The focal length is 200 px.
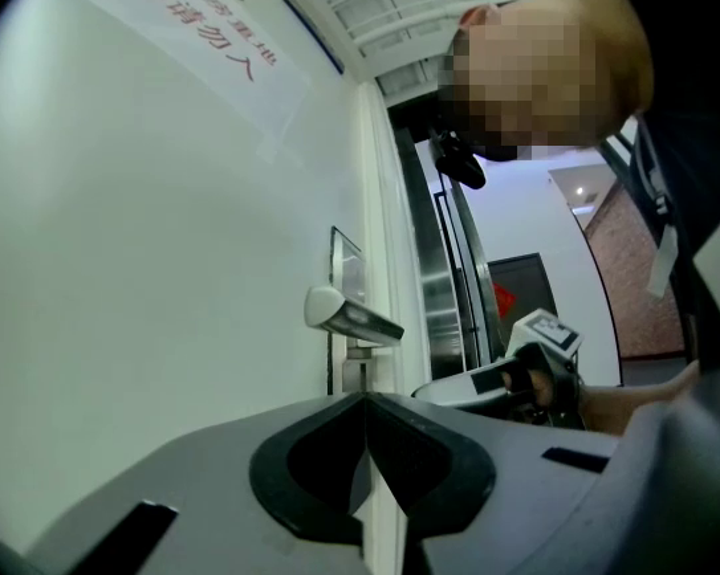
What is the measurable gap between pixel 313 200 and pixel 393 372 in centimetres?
22.8

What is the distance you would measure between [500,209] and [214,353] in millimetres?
4052

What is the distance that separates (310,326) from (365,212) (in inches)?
11.40

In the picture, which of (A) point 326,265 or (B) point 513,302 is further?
(B) point 513,302

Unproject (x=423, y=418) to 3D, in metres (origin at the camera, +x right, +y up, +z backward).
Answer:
(0.026, -0.054, -0.071)

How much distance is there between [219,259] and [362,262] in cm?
19.7

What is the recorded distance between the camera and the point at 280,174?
0.17 meters

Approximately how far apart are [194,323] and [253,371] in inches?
1.93

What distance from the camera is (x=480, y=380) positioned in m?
0.14

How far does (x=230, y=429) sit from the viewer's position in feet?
0.19

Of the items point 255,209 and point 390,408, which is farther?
point 255,209

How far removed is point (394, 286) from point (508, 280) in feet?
11.15

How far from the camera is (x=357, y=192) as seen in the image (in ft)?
1.08

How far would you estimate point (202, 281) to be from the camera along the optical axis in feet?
0.32

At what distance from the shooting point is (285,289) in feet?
0.51

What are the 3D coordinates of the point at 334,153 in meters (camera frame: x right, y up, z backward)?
(-0.040, 0.216, -0.288)

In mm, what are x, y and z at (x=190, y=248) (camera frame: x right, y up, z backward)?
(-98, 24, -94)

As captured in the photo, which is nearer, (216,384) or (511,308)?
(216,384)

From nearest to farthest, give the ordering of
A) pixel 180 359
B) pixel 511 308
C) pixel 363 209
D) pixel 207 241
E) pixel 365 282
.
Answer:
1. pixel 180 359
2. pixel 207 241
3. pixel 365 282
4. pixel 363 209
5. pixel 511 308

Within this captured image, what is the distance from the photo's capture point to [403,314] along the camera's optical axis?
0.969ft

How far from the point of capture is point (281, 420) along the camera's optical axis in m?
0.07

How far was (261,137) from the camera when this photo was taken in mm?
155

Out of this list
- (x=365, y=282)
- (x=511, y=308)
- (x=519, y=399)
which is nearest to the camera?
(x=519, y=399)
